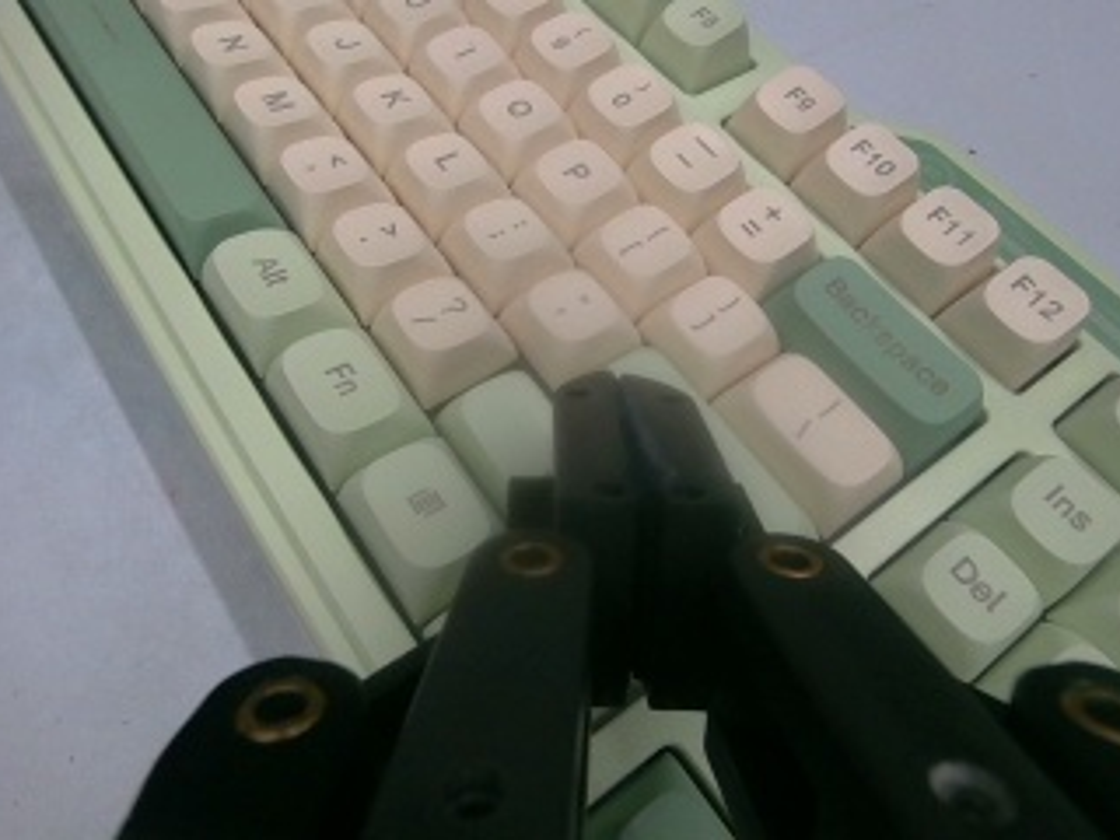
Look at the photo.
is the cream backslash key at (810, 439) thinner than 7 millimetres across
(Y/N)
N.
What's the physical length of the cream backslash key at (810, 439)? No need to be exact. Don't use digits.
Twenty-five millimetres.
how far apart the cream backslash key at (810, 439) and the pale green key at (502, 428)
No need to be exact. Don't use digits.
Forty-six millimetres.
